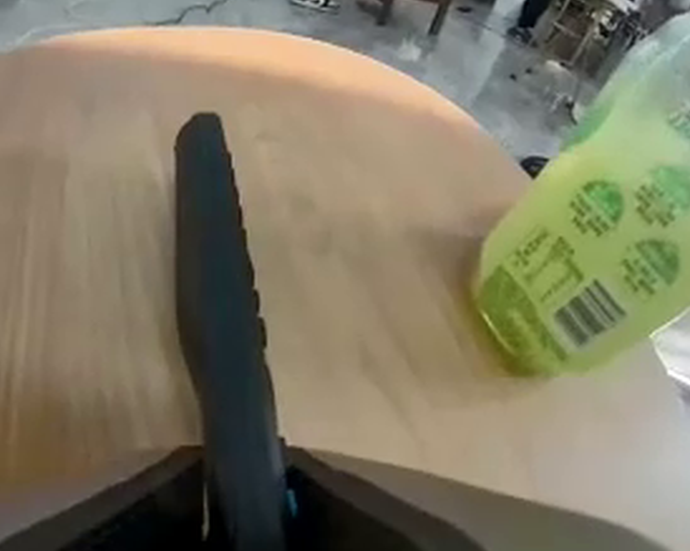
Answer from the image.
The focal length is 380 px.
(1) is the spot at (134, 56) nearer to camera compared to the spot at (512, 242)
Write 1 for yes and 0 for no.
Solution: 0
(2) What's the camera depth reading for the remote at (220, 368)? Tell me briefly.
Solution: Roughly 0.097 m.
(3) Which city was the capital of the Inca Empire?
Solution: Cusco.
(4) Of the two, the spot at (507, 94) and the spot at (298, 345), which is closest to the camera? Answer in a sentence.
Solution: The spot at (298, 345) is nearer the lens.
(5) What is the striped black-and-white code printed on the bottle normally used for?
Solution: It is normally scanned to identify a product, for example at a checkout.
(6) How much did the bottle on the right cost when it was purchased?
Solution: The photo does not show its price.
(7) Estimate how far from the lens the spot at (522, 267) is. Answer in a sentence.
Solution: I'd estimate 0.164 m.
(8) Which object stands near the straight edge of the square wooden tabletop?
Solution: The tabletop's visible edge is curved, not straight; a green bottle stands near it.
